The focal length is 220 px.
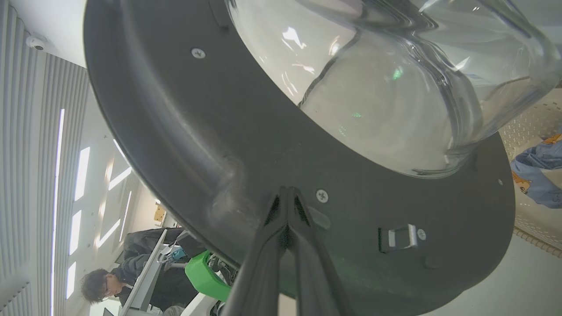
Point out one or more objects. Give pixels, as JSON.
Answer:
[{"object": "glass bowl", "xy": [373, 87]}, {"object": "person", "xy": [100, 285]}]

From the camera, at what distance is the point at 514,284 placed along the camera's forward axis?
36.2cm
